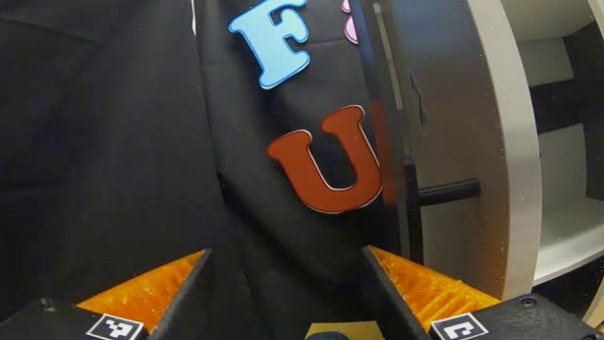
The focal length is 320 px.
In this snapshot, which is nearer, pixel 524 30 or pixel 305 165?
pixel 524 30

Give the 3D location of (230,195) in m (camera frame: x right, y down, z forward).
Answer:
(-0.229, 0.096, 1.011)

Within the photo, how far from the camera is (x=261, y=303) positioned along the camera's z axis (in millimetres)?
1077

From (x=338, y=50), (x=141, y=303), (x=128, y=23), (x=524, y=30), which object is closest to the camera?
(x=141, y=303)

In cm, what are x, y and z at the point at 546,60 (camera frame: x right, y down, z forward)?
(58.0, -25.5, 53.7)

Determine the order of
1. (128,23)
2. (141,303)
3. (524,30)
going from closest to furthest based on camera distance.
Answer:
(141,303) → (524,30) → (128,23)

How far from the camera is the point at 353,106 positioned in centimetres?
91.6

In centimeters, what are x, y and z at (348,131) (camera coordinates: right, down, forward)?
(13.7, -12.8, 93.2)

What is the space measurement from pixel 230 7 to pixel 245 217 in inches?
31.83

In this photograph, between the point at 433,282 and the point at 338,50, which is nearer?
the point at 433,282

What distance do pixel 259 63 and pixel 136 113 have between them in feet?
1.430

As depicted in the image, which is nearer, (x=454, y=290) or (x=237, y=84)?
(x=454, y=290)

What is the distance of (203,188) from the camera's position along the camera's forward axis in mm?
937

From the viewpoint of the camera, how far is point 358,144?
0.934 meters

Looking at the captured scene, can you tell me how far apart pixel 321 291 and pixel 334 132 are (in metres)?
0.622

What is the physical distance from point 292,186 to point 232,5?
721mm

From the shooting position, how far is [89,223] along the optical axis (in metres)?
0.572

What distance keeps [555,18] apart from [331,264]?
985 mm

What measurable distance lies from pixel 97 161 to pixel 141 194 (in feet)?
0.499

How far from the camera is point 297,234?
3.321ft

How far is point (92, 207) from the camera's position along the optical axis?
1.916ft

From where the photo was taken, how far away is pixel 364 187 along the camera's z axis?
95.6 cm

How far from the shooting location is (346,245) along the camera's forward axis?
3.282 feet
